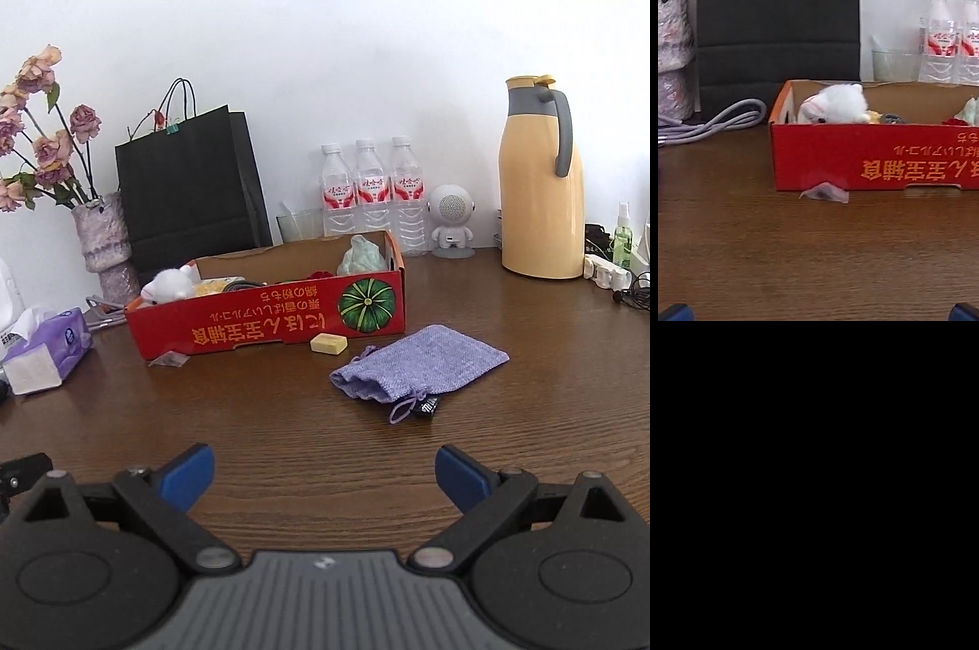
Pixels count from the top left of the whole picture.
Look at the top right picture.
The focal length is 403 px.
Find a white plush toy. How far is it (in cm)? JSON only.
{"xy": [836, 103], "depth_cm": 35.8}
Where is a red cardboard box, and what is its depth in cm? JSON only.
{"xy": [923, 166], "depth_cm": 38.3}
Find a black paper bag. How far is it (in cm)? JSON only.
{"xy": [778, 8], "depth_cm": 54.2}
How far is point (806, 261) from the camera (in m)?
0.297
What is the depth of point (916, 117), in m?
0.582
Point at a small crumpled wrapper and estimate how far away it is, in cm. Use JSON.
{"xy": [824, 192], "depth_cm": 38.3}
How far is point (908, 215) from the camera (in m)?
0.355
